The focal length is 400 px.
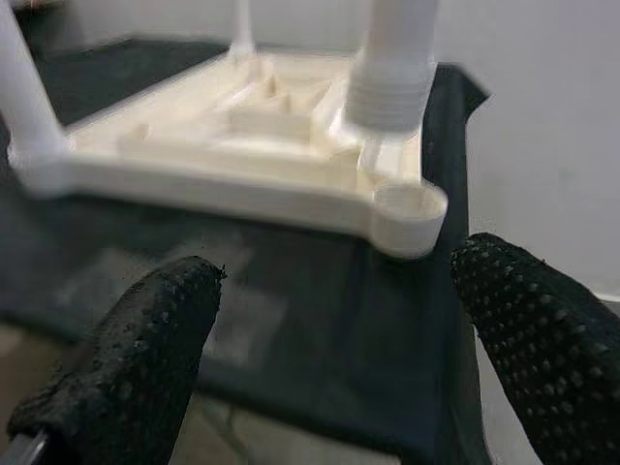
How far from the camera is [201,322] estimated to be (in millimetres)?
87

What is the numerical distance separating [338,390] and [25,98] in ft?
1.102

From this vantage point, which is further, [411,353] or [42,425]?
[411,353]

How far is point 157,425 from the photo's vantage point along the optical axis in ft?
0.215

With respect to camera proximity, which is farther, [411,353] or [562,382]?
[411,353]

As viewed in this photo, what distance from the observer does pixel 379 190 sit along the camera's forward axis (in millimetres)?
293

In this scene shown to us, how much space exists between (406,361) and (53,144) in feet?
1.115

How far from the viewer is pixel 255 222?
0.323 metres

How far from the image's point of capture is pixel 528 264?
8.0 centimetres

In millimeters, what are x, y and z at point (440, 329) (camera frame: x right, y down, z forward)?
(77, 59, 237)

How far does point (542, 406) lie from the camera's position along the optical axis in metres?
0.070

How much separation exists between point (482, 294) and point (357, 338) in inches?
6.01

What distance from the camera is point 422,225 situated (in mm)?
273

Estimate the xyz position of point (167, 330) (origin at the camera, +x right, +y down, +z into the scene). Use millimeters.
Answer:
(-26, 18, 69)

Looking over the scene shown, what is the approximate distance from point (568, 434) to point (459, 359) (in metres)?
0.166

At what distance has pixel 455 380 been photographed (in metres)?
0.210

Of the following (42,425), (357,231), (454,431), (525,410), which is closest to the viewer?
(42,425)
